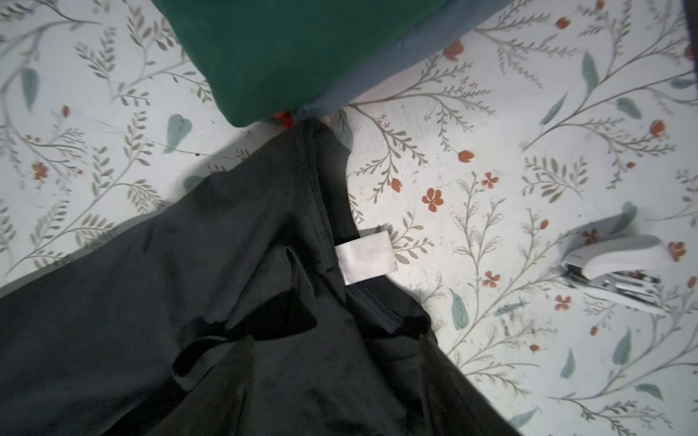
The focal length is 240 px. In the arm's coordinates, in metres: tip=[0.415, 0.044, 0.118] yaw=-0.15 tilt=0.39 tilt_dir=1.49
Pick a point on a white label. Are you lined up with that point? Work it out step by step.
White label: at (364, 255)
Spot straight below the gripper: (338, 272)
Offset right in the image ~ 0.019 m
Offset up in the image ~ 0.012 m
Image right, in the arm's axes = (cos(yaw), sin(yaw)) = (cos(-0.15), sin(-0.15)) = (0.989, -0.149)
Image up, in the arm's axes = (-sin(yaw), cos(yaw)) = (0.149, 0.989)
Move = offset right * image right + offset up * image up = 0.019 * (0.989, -0.149) + 0.012 * (0.149, 0.989) = (0.021, 0.009) m
Target = tip + move = (0.415, 0.044) + (0.021, 0.009) = (0.436, 0.053) m
Distance to move = sqrt(0.021**2 + 0.009**2) = 0.023 m
Lined up (within 0.02 m)? 0.023 >= 0.02, so no
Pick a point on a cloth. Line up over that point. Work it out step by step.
Cloth: at (270, 50)
Spot straight below the gripper: (338, 272)
Offset right in the image ~ -0.030 m
Offset up in the image ~ 0.119 m
Image right, in the arm's axes = (cos(yaw), sin(yaw)) = (cos(-0.15), sin(-0.15)) = (0.989, -0.149)
Image up, in the arm's axes = (-sin(yaw), cos(yaw)) = (0.149, 0.989)
Move = offset right * image right + offset up * image up = -0.030 * (0.989, -0.149) + 0.119 * (0.149, 0.989) = (-0.012, 0.122) m
Target = tip + move = (0.415, 0.044) + (-0.012, 0.122) = (0.403, 0.166) m
Distance to move = sqrt((-0.012)**2 + 0.122**2) = 0.123 m
Lined up before the move (within 0.02 m)? 0.123 >= 0.02, so no
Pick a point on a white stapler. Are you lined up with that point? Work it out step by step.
White stapler: at (602, 267)
Spot straight below the gripper: (338, 272)
Offset right in the image ~ 0.189 m
Offset up in the image ~ 0.007 m
Image right, in the arm's axes = (cos(yaw), sin(yaw)) = (cos(-0.15), sin(-0.15)) = (0.989, -0.149)
Image up, in the arm's axes = (-sin(yaw), cos(yaw)) = (0.149, 0.989)
Move = offset right * image right + offset up * image up = 0.189 * (0.989, -0.149) + 0.007 * (0.149, 0.989) = (0.188, -0.021) m
Target = tip + move = (0.415, 0.044) + (0.188, -0.021) = (0.603, 0.023) m
Distance to move = sqrt(0.188**2 + (-0.021)**2) = 0.189 m
Lined up (within 0.02 m)? 0.189 >= 0.02, so no
